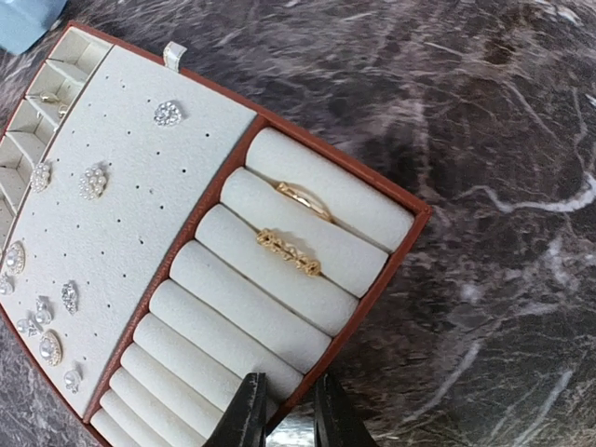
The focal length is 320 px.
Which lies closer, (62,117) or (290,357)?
(290,357)

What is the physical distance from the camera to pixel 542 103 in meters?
0.10

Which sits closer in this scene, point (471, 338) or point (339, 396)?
point (339, 396)

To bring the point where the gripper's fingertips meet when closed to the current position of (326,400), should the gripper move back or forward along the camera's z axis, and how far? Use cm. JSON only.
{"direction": "back", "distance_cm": 1.8}

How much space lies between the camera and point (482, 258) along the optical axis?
0.340 ft

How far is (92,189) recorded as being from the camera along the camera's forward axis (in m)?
0.11

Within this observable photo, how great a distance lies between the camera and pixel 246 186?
0.10 m

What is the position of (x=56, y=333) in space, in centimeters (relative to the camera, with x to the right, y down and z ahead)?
(-10.1, 4.8, 10.7)

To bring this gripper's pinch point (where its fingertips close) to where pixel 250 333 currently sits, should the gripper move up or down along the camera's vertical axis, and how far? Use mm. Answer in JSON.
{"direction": "up", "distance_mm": 19}

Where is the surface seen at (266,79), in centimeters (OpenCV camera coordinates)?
(-1.0, -6.2, 12.7)

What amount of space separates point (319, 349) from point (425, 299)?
4.5 centimetres

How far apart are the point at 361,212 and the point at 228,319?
51 mm

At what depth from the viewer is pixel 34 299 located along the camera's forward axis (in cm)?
11.2

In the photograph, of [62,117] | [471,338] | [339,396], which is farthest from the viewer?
[62,117]

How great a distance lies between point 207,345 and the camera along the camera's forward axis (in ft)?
0.31

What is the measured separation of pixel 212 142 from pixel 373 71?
0.07 m

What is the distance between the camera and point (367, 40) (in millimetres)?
121

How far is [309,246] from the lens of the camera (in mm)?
92

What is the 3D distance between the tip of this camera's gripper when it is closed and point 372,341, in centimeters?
3.4

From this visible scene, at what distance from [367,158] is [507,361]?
9.8cm

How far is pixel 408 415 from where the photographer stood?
102 mm

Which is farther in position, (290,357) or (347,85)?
(347,85)

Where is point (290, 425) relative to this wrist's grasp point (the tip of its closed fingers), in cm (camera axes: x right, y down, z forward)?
(0.0, 2.8, 1.6)

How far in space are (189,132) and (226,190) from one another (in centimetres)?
2.5

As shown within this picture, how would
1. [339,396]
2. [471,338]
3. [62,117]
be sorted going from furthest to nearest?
1. [62,117]
2. [471,338]
3. [339,396]

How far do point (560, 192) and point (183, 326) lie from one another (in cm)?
15.4

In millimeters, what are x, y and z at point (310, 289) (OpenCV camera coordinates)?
(6, 19, 90)
